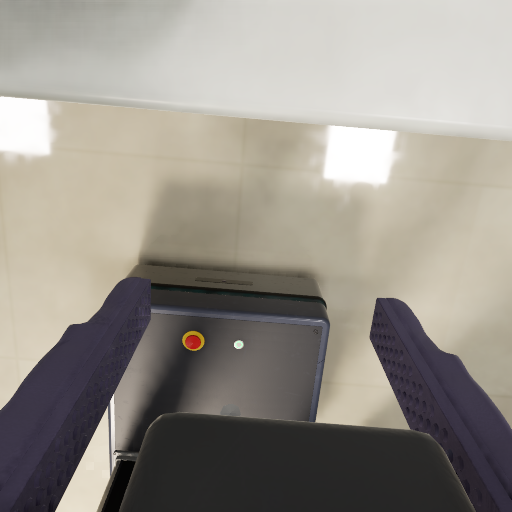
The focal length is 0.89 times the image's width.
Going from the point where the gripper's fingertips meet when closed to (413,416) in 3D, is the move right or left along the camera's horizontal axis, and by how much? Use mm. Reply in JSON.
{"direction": "right", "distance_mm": 39}

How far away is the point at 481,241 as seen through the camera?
1.173 metres

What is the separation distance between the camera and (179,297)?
1.003m

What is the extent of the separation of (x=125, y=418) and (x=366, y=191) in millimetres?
788

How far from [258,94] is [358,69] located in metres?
0.051

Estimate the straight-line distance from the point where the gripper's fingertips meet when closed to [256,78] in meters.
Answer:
0.125

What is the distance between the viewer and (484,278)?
1207 mm

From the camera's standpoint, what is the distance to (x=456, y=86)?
230 millimetres

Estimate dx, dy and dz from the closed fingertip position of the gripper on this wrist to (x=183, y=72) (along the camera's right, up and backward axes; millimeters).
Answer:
(-39, 111, -61)

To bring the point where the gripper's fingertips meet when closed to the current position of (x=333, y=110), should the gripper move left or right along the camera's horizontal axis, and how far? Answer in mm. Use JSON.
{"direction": "right", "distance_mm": 37}

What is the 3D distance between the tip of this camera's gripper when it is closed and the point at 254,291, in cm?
89.3

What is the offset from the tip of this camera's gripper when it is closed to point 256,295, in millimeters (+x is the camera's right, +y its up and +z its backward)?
(-1, -71, -879)

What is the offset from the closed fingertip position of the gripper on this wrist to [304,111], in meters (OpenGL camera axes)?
(0.023, 0.093, -0.067)

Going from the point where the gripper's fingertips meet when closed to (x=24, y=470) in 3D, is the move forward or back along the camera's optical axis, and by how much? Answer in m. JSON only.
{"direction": "back", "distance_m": 0.088}

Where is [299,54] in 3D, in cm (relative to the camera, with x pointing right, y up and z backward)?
(2.1, 9.9, -22.6)

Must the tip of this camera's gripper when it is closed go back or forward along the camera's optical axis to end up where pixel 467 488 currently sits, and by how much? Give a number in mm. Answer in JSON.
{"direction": "back", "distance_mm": 77}

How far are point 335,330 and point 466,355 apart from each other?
1.245 ft

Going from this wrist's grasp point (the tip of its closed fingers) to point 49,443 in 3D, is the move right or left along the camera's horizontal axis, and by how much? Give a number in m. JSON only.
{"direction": "left", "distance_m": 0.041}

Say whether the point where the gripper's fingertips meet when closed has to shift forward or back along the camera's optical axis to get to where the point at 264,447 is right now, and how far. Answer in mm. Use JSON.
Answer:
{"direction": "back", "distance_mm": 123}

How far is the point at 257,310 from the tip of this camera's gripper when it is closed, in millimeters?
813
